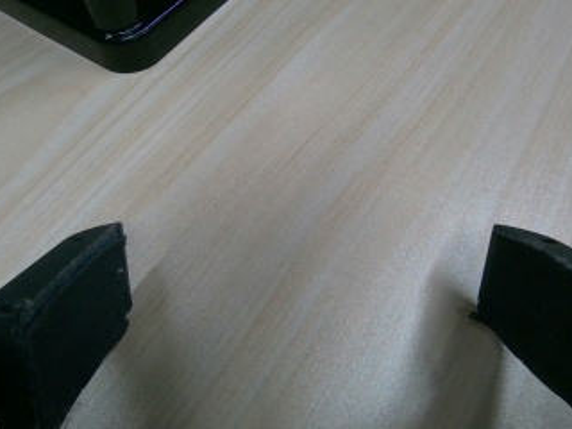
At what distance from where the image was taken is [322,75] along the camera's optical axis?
144 millimetres

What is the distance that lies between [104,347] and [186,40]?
0.392ft

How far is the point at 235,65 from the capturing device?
0.476 ft

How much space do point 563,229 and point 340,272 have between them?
70 mm

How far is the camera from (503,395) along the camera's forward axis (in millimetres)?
98

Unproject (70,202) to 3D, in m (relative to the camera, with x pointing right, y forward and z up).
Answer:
(-0.066, 0.117, 0.004)

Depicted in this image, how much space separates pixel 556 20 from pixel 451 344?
0.477 feet

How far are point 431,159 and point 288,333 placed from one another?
0.07 meters

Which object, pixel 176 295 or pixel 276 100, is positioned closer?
pixel 176 295

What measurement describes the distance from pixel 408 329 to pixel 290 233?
42 mm

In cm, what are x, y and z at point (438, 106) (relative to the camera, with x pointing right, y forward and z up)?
(5.4, 14.0, 3.8)

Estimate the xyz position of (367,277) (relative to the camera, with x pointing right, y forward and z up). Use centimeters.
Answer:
(2.3, 11.0, -1.8)

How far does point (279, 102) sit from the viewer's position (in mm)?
138

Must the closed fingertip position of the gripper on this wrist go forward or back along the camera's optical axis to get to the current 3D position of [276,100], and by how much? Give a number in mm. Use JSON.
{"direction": "forward", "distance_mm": 24}

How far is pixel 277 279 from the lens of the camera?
109 mm

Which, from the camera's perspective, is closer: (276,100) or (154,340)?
(154,340)

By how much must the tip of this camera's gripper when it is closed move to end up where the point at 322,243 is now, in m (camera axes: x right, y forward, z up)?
(0.006, 0.001, -0.001)

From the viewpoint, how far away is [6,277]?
10.5 centimetres

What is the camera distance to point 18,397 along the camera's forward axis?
0.188 feet

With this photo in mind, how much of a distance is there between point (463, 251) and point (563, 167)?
0.05 metres

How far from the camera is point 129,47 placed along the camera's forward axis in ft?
0.44

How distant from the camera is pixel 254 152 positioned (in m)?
0.13

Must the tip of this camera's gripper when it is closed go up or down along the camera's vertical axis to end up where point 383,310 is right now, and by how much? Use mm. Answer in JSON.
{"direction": "down", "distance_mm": 18}

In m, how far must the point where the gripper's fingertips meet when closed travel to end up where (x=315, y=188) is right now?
0.02

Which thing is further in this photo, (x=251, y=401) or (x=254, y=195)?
(x=254, y=195)
